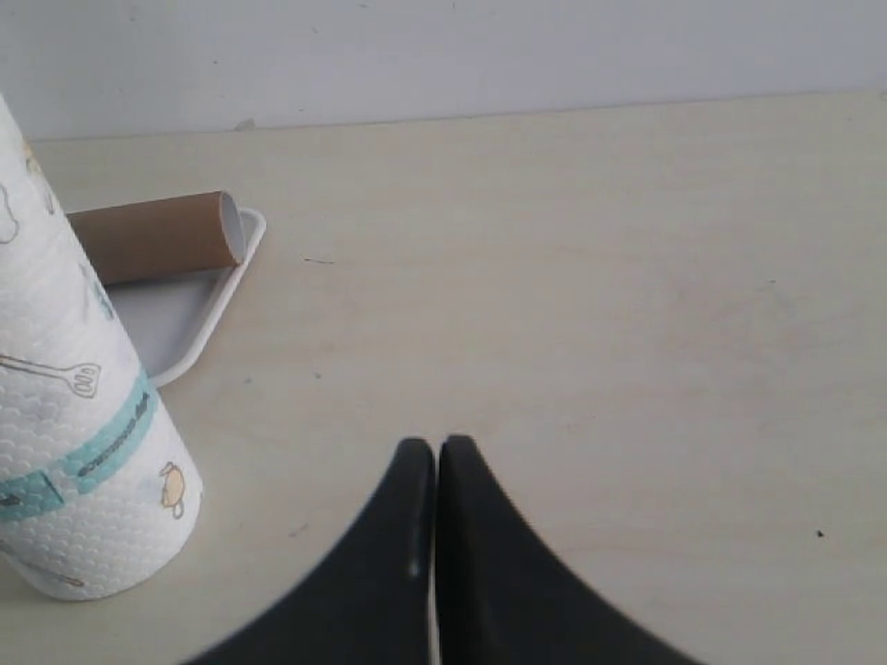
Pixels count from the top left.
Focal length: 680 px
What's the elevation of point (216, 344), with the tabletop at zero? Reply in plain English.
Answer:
It's 0.000 m up.
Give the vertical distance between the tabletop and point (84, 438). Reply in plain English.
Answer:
It's 0.077 m up.
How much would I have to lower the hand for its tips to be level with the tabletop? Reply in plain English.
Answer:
The tips are 0.154 m up.
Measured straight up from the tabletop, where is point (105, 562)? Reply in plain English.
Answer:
Its height is 0.019 m.
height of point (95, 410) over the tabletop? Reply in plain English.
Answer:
Its height is 0.084 m.
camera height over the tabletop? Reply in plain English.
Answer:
The camera is at 0.251 m.
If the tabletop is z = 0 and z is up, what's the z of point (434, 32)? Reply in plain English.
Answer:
Its height is 0.077 m.
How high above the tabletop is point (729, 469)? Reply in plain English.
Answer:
Its height is 0.000 m.
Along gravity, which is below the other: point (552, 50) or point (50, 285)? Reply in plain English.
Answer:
Point (552, 50) is lower.
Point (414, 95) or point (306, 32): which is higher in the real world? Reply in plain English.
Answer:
Point (306, 32) is higher.
